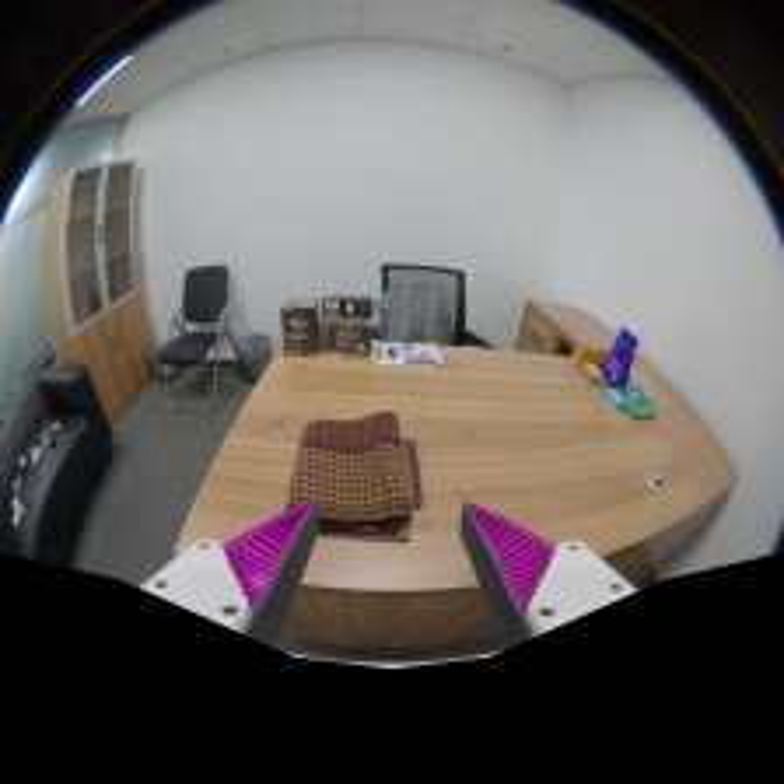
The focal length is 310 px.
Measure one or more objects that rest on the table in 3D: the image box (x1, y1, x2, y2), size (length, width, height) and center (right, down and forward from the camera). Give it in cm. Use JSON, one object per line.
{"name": "brown checkered cloth", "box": [287, 413, 424, 542], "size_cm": [19.7, 19.1, 6.2], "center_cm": [-5.2, 12.4, 46.5]}

